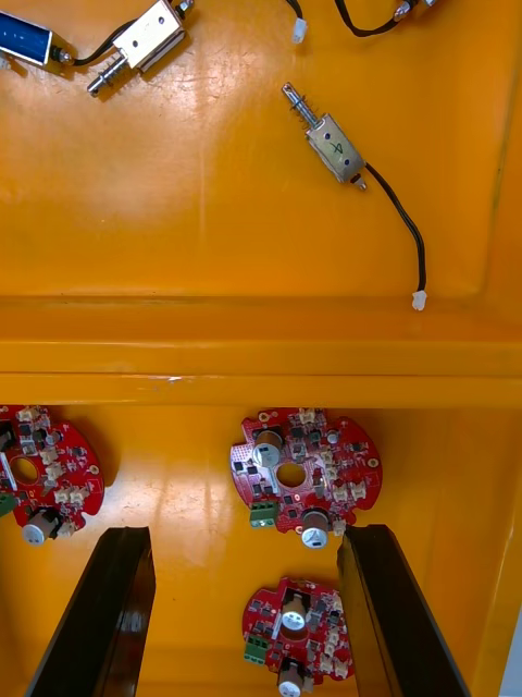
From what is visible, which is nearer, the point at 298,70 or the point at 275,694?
the point at 298,70

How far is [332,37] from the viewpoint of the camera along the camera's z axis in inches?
7.83

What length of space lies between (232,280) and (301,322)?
0.054 metres

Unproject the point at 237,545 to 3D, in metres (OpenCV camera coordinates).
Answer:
(-0.009, 0.140, 0.288)

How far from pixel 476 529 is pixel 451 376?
108 mm

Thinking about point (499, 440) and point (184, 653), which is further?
point (184, 653)

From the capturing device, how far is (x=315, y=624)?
0.291 metres

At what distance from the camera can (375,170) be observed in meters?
0.212

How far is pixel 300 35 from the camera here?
0.614 ft

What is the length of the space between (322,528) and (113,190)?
225mm

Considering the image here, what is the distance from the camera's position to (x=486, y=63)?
0.200 meters

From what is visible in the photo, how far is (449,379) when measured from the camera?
181mm

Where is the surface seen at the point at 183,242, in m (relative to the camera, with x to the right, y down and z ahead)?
(-0.036, -0.051, 0.230)

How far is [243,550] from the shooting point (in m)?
0.289

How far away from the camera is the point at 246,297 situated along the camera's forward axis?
23.6 centimetres

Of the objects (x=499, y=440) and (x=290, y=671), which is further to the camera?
(x=290, y=671)

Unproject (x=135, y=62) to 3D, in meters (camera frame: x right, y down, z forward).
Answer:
(-0.052, -0.124, 0.191)

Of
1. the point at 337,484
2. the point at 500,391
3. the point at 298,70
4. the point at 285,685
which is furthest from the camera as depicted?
the point at 285,685

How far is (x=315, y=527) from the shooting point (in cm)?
25.4

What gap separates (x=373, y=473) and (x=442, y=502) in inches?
2.19

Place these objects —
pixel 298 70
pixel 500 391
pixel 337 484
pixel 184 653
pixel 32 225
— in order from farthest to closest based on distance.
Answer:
1. pixel 184 653
2. pixel 337 484
3. pixel 32 225
4. pixel 298 70
5. pixel 500 391

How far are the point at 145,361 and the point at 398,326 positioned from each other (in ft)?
0.376

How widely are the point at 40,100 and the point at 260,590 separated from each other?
327 mm
